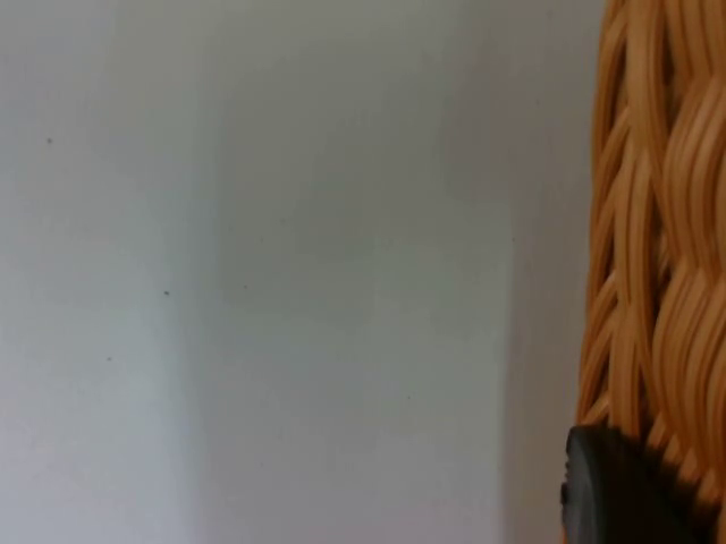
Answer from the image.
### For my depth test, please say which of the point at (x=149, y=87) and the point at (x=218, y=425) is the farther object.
the point at (x=218, y=425)

